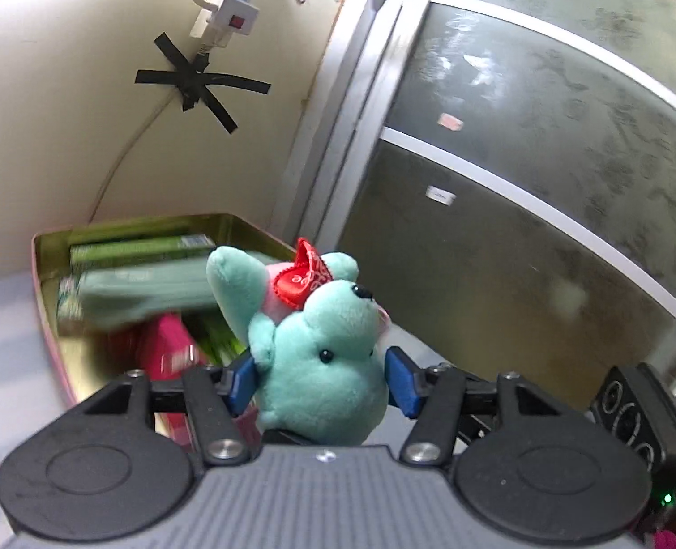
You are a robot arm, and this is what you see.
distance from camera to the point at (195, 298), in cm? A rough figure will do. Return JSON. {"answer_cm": 25}
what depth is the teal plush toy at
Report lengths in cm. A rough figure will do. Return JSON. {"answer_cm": 13}
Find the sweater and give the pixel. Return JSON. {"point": null}
